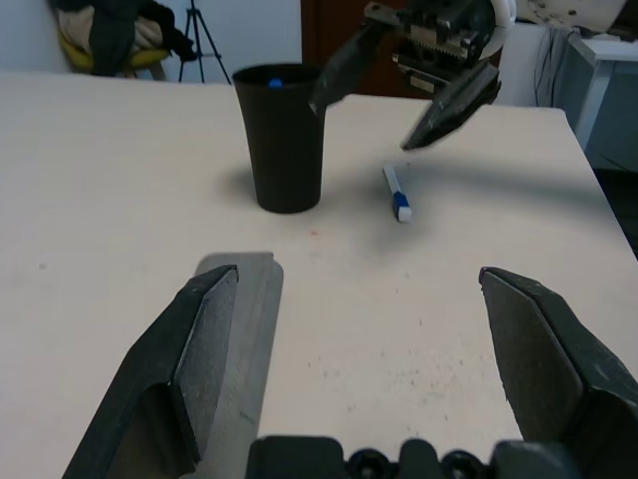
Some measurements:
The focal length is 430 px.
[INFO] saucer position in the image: Not visible
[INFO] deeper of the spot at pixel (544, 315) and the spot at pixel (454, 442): The spot at pixel (454, 442)
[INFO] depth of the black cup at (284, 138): 33.8 cm
